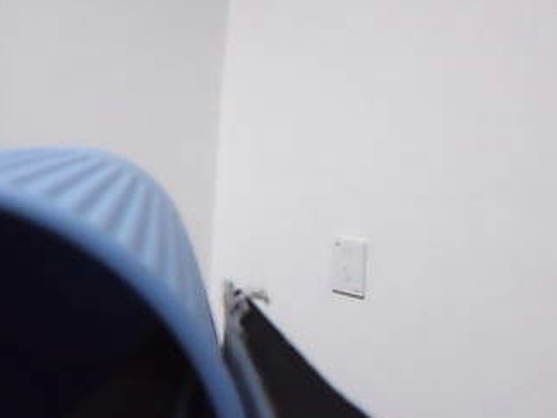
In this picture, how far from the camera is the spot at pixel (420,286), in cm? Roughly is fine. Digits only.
114
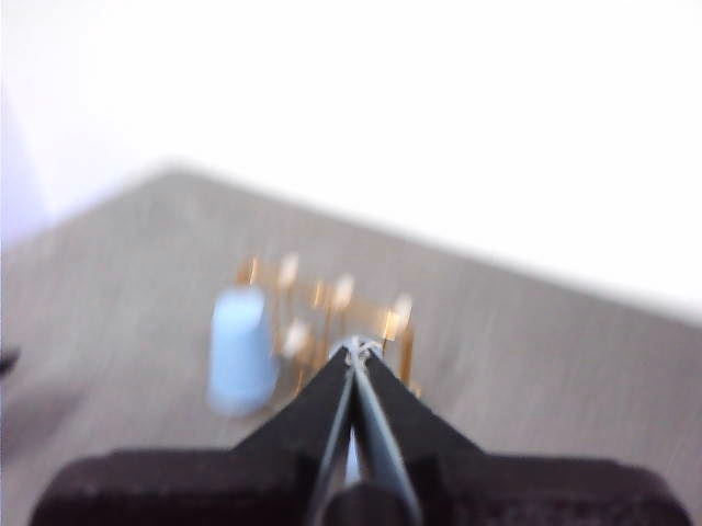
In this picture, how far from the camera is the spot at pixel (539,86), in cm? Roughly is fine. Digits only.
74
